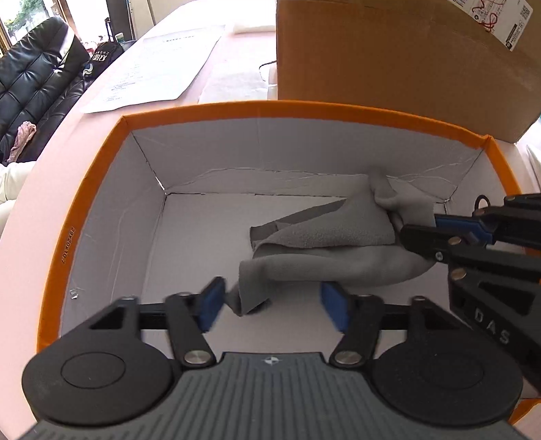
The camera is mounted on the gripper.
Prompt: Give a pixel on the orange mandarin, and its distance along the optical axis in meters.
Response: The camera can't see the orange mandarin from here.

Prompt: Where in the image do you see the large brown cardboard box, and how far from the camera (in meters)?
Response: x=391, y=63, 0.209 m

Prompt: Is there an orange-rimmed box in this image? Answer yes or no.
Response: Yes

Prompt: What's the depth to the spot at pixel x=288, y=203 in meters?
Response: I'd estimate 0.229 m.

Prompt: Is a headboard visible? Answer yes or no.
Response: No

